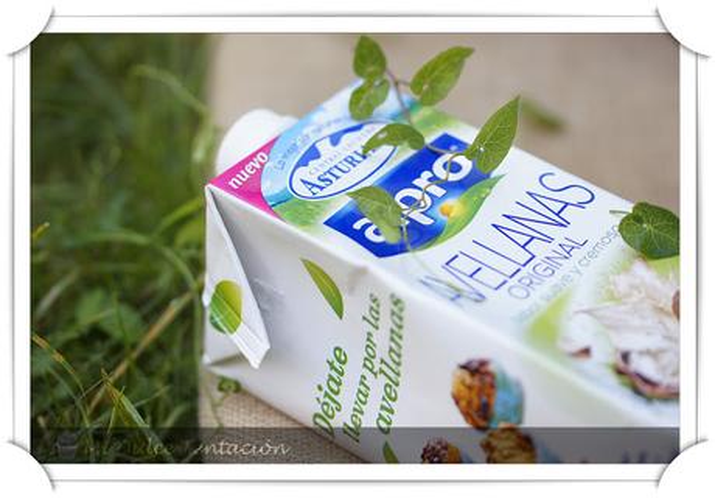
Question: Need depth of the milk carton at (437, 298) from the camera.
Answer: 43.3 cm.

